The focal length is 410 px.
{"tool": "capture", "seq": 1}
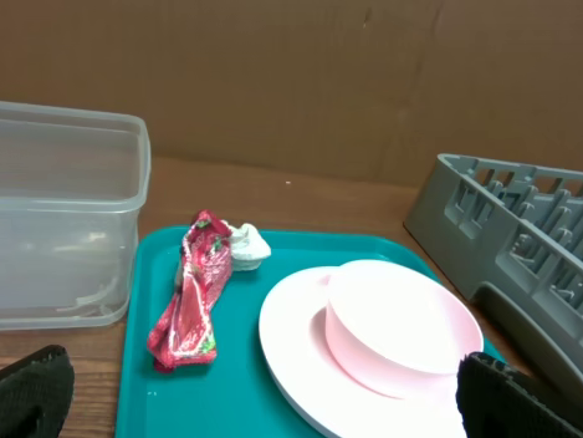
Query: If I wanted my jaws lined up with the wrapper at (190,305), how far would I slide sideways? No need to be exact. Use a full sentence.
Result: The TCP must translate sideways to align with the wrapper at (190,305), by 0.06 meters left.
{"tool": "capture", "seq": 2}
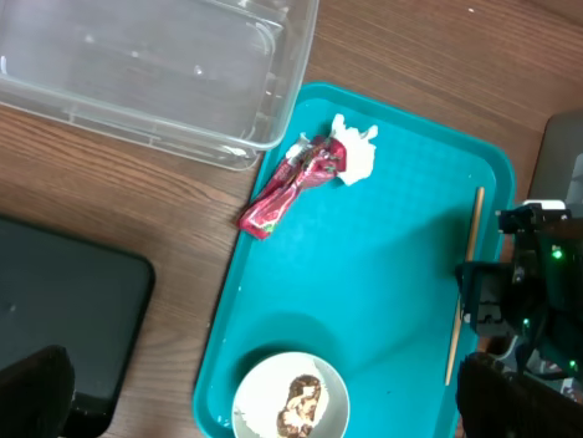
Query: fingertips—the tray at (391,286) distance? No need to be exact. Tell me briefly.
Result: Distance from the fingertips to the tray at (391,286): 0.41 meters.
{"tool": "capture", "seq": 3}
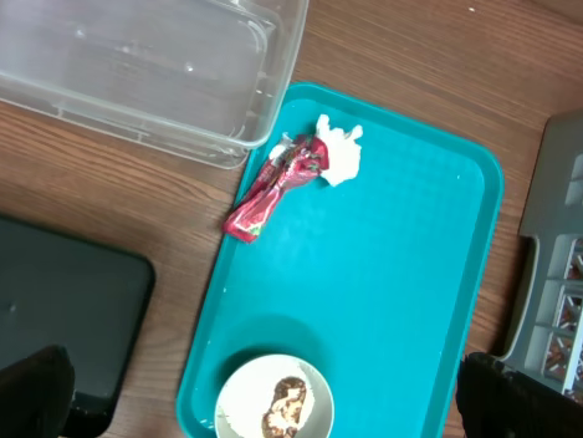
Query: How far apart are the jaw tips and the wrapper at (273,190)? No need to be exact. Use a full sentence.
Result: The distance separating the wrapper at (273,190) from the fingertips is 0.33 meters.
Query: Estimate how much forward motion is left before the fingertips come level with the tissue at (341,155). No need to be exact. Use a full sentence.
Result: The tissue at (341,155) lies ahead of the gripper tips, along the gripper axis, by 0.36 meters.
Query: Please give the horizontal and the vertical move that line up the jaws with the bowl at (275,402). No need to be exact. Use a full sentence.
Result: The lateral and vertical move bringing the gripper in line with the bowl at (275,402) is 0.01 meters right and 0.28 meters down.
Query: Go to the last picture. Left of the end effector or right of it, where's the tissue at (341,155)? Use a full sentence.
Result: The tissue at (341,155) lies to the gripper's right.
